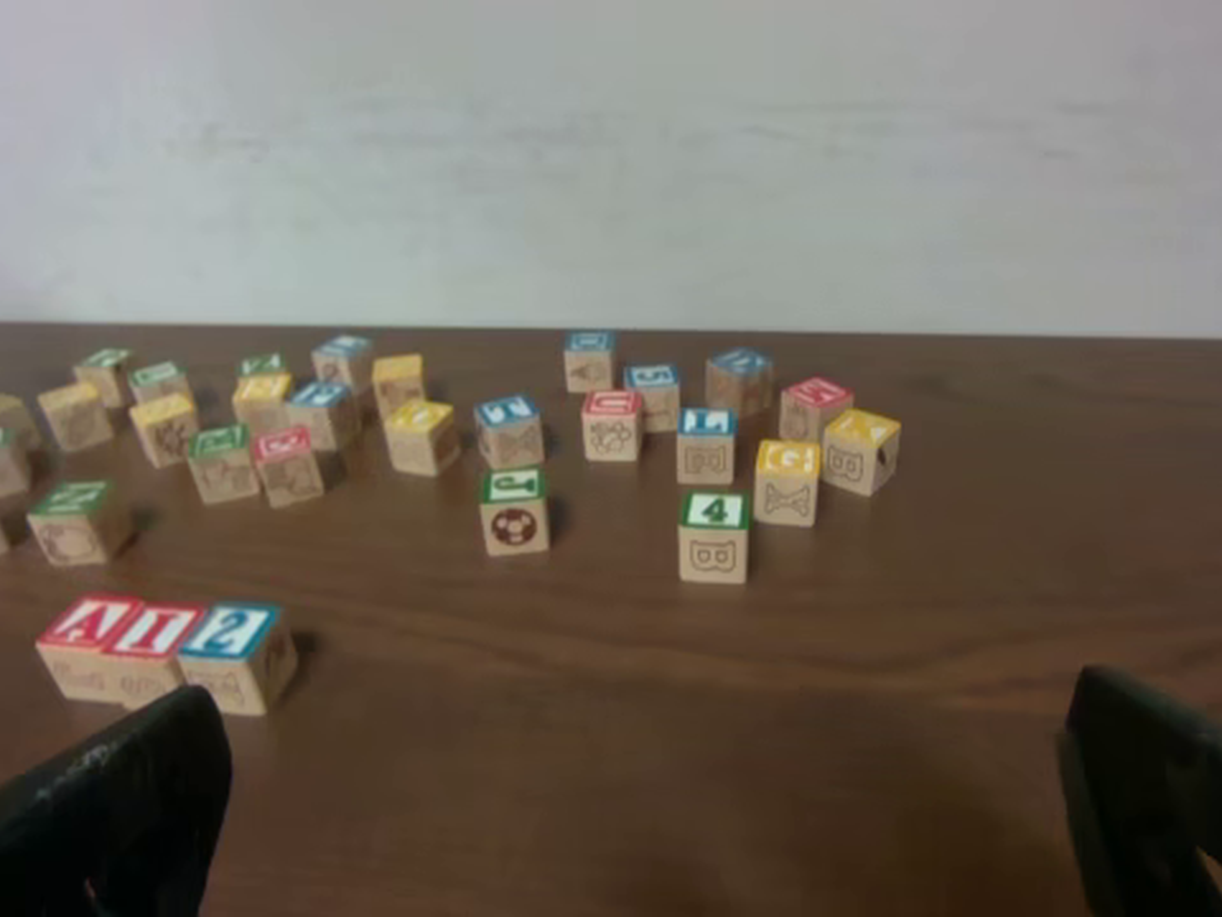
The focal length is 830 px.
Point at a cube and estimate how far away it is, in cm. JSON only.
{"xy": [238, 653], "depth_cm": 30.3}
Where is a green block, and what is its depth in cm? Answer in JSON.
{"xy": [215, 441], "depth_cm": 44.5}
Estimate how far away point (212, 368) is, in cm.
60.5
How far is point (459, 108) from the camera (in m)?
0.566
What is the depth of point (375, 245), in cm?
62.7
